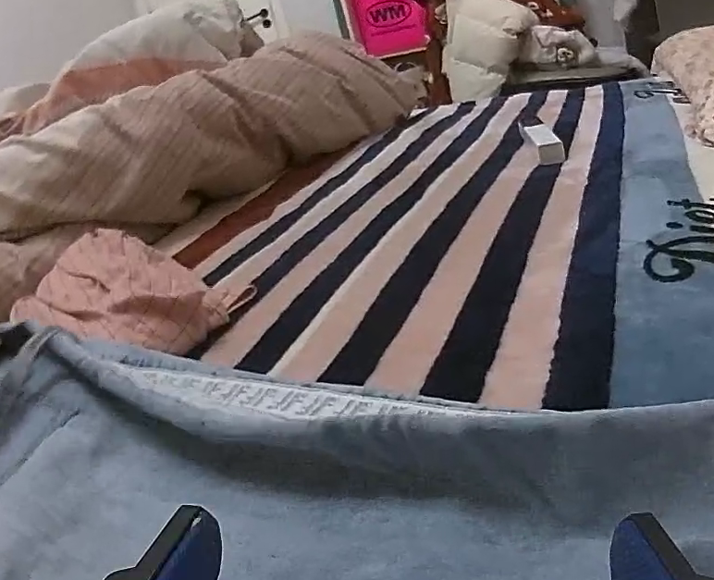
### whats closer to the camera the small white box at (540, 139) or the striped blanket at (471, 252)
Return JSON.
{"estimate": "striped blanket"}

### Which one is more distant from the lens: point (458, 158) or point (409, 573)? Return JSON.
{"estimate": "point (458, 158)"}

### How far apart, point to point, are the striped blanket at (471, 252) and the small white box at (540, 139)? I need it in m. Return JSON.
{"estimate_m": 0.277}

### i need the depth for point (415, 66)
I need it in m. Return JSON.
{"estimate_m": 2.513}

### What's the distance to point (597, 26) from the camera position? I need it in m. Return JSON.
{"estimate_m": 2.375}

